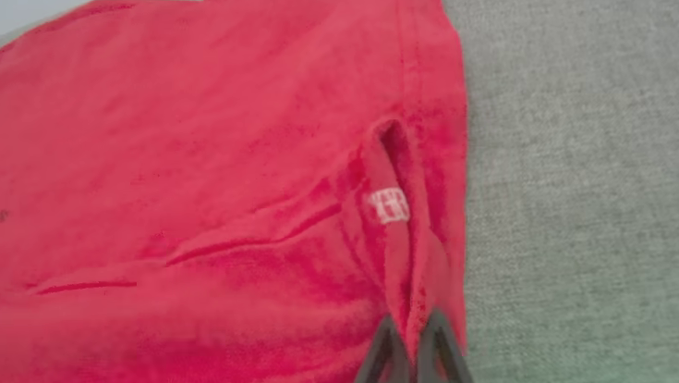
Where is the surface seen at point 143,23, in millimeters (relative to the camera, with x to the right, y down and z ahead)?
(-80, -69, 207)

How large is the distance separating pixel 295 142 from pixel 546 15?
98mm

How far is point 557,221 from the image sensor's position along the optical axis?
0.356ft

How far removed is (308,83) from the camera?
0.485ft

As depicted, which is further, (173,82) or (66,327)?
(173,82)

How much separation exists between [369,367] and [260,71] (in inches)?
4.67

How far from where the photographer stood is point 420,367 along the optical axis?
0.080 m

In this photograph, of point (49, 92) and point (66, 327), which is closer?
point (66, 327)

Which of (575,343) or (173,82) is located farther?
(173,82)

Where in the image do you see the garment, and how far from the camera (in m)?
(117, 191), 0.155 m

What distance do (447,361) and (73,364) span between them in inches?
3.72

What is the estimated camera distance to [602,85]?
130 millimetres

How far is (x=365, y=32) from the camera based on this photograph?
0.485ft

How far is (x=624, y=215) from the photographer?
0.104 m

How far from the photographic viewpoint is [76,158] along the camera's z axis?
0.173 m

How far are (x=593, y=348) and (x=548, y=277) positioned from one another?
0.061 ft

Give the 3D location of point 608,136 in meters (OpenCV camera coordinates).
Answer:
(0.074, -0.016, 0.119)

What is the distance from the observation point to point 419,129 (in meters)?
0.127
